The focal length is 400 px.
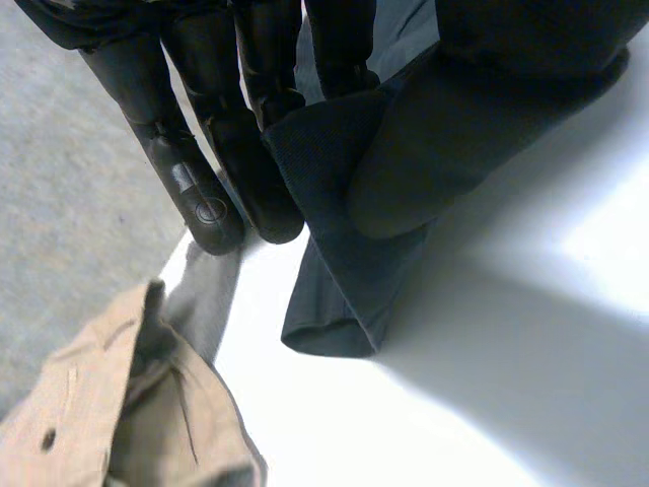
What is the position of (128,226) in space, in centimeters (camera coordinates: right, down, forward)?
(-32.6, -3.3, 65.5)

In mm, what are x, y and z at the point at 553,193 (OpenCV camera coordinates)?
(117, -28, 203)

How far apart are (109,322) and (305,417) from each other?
214 mm

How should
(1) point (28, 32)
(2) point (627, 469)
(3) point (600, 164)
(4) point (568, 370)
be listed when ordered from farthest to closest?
(1) point (28, 32)
(3) point (600, 164)
(4) point (568, 370)
(2) point (627, 469)

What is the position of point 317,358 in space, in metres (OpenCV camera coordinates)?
(-0.005, 0.074, 0.262)

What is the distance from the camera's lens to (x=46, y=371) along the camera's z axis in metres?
0.373

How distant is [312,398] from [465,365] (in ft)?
0.340

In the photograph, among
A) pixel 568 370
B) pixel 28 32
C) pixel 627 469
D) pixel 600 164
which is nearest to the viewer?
pixel 627 469

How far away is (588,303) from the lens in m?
0.164

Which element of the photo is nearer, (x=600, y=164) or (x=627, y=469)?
(x=627, y=469)

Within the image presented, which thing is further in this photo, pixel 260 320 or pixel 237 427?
pixel 260 320

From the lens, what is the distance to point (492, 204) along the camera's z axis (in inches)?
8.82

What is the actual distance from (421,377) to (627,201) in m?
0.124

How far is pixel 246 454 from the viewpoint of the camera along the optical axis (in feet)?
0.807

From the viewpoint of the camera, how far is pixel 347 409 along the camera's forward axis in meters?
0.222

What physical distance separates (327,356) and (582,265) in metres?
0.150

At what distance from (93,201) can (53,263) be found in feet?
0.371

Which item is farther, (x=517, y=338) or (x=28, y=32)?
(x=28, y=32)

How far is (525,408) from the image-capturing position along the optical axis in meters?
0.157

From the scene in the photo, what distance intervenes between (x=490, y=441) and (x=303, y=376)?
5.19 inches

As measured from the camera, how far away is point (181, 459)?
28.2cm

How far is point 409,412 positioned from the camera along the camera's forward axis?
193 mm

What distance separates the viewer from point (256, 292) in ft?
1.226
